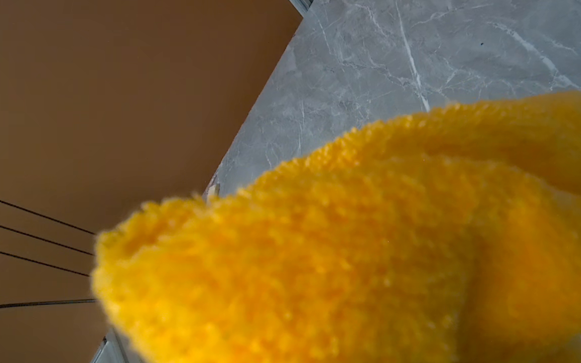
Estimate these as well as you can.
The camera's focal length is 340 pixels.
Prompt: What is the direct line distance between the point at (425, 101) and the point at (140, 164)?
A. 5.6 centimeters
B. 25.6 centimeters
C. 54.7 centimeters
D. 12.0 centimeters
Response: C

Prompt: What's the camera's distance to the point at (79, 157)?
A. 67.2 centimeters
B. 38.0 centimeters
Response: A

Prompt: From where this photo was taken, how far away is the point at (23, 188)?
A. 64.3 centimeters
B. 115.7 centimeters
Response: A

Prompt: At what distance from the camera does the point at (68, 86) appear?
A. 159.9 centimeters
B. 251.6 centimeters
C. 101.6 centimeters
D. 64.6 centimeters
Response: D

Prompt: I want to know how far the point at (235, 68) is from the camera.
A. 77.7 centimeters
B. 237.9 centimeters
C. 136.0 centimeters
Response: A

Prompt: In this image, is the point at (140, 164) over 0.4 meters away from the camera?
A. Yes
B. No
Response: A

